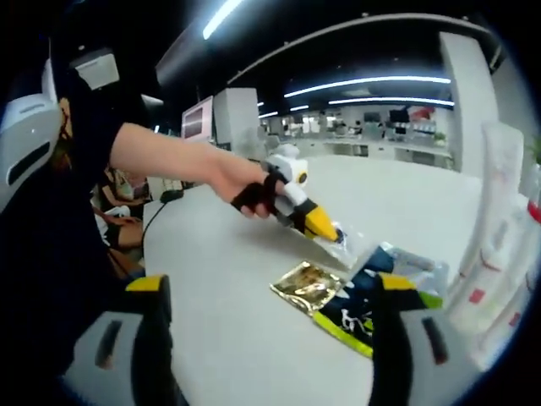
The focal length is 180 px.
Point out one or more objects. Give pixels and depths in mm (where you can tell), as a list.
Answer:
- gold sachet [306, 285]: 183 mm
- dark packet [365, 315]: 125 mm
- clear wrapper [359, 247]
- white desk [237, 321]: 148 mm

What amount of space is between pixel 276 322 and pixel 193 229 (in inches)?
11.00

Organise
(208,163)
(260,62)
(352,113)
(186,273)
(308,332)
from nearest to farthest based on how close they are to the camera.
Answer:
1. (308,332)
2. (186,273)
3. (208,163)
4. (260,62)
5. (352,113)

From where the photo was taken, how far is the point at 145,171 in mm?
244

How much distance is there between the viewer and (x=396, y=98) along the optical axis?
3.446 m

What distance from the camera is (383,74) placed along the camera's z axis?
2.794 metres

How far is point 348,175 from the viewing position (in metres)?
0.614

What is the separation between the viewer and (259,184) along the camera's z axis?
0.888ft

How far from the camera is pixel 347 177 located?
597 millimetres

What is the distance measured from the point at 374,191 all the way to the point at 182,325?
512 mm

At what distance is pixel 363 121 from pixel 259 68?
126.97 inches

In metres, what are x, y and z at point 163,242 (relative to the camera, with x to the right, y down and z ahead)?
(-0.219, 0.086, 0.312)

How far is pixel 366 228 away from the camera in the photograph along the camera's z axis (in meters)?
0.276

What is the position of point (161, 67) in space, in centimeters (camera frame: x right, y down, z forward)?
(-71.9, -88.9, 76.3)

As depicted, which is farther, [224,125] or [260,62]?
[224,125]

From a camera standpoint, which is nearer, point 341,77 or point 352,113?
point 341,77

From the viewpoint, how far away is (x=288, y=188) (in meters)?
0.243

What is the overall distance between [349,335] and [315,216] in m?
0.151
